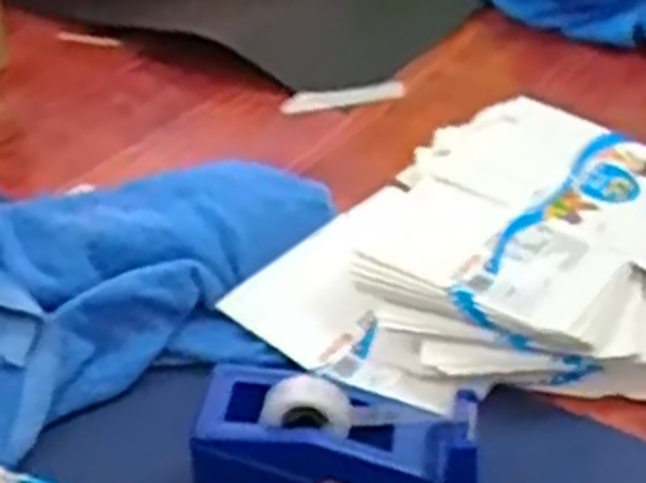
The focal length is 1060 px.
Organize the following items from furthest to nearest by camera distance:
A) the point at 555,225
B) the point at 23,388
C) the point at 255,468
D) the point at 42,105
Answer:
1. the point at 42,105
2. the point at 555,225
3. the point at 23,388
4. the point at 255,468

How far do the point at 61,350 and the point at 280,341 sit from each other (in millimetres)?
133

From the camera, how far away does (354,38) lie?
1.214 meters

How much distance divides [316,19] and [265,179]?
1.652 ft

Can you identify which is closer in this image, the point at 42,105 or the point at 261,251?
the point at 261,251

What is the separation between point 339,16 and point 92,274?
23.77 inches

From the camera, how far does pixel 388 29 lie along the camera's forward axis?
120.0 centimetres

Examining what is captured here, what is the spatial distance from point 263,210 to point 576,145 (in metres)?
0.246

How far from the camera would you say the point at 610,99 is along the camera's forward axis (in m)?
1.034

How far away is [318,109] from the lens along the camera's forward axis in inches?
37.94

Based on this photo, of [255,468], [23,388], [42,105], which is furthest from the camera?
[42,105]

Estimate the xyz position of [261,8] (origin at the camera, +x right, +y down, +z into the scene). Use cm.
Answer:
(-6.9, -26.6, 124.0)

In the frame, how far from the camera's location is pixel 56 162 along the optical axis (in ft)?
2.917

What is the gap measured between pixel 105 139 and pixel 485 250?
377 mm

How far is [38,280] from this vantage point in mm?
698

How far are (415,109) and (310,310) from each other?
356 millimetres

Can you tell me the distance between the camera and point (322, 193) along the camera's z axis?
0.792m

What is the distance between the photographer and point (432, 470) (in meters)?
0.537

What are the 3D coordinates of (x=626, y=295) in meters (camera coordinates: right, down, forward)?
(0.194, 0.035, 0.667)

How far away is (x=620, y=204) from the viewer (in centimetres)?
73.6

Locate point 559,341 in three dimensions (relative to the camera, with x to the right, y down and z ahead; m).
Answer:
(0.141, 0.060, 0.624)

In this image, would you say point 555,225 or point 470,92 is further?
point 470,92

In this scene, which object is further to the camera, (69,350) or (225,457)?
(69,350)
